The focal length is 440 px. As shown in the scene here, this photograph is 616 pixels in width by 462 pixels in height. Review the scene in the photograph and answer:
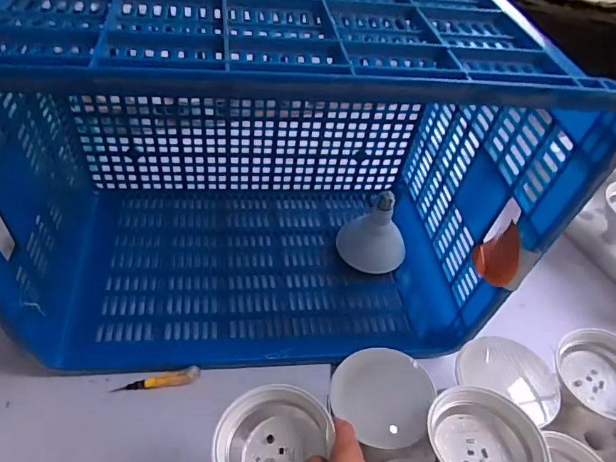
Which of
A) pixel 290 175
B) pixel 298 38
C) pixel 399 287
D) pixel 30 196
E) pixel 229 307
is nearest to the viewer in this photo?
pixel 298 38

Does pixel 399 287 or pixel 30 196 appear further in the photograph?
pixel 399 287

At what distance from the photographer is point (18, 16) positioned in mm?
359

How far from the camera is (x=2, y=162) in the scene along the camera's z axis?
1.474 ft

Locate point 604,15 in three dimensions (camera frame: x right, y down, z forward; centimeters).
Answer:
(60.5, -43.5, 99.9)

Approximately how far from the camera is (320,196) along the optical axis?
0.840 meters

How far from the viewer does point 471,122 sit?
2.033 ft

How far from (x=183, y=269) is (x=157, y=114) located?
240 millimetres

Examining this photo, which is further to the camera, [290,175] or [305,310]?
[290,175]

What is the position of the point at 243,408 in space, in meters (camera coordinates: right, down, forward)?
(-0.064, 0.177, 0.421)

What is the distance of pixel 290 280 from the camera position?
70.7 cm

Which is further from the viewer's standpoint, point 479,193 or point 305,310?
point 305,310

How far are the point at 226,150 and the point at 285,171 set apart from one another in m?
0.113

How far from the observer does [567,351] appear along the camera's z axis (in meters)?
0.580

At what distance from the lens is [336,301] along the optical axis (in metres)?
0.689

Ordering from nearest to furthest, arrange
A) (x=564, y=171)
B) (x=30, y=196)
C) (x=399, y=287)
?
(x=564, y=171) < (x=30, y=196) < (x=399, y=287)

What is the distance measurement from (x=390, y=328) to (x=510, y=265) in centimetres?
21.4

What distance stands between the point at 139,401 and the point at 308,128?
48.3 cm

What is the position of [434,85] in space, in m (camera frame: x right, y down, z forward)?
(0.090, -0.103, 0.339)

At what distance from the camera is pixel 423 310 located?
68.6 cm

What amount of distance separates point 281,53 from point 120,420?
18.51 inches

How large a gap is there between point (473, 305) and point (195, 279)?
1.324ft

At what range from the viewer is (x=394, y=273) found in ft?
2.402
